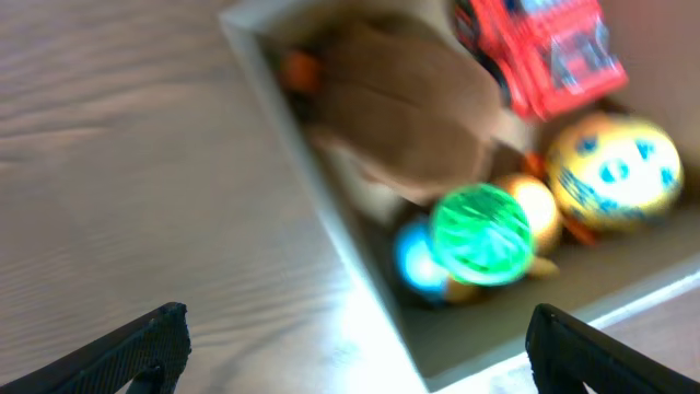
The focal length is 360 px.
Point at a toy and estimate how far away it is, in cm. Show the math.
Pixel: (614, 162)
Edge pixels: (593, 115), (635, 228)
Span in the image = √((635 − 593)² + (228 − 115)²) = 121 px
Physical span ≈ 6.4 cm
Distance = focal length × physical span ÷ span in the image = 360 × 6.4 ÷ 121 = 19.0 cm
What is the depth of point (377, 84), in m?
0.175
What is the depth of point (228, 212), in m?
0.257
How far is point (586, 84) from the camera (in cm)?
18.1
